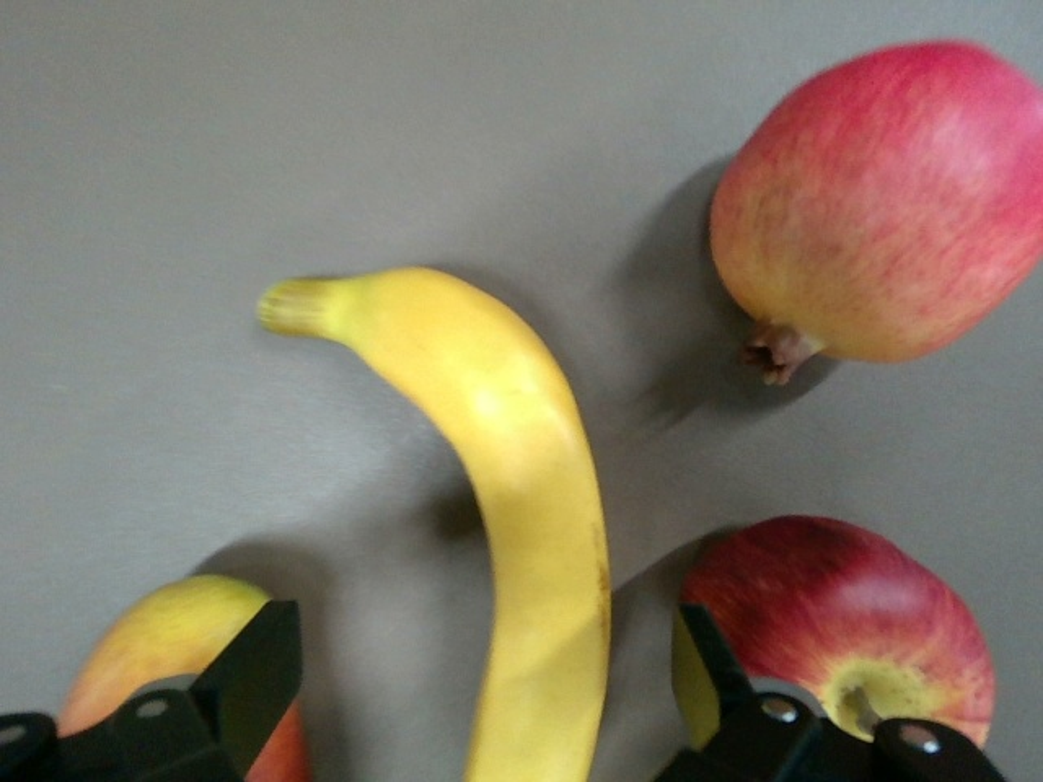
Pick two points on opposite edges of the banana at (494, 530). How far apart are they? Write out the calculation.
Actual size ≈ 14.7 cm
Edges: (378, 272), (593, 751)
Size in pixels = √((593 − 378)² + (751 − 272)²) = 525 px
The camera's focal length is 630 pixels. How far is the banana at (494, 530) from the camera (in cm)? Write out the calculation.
Depth = focal length × actual size / size in pixels = 630 × 14.7 / 525 = 17.6 cm
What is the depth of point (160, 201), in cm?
19.8
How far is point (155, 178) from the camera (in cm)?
19.7
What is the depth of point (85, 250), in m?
0.198
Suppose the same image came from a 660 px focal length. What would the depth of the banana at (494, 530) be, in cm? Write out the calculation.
Depth = focal length × actual size / size in pixels = 660 × 14.7 / 525 = 18.5 cm
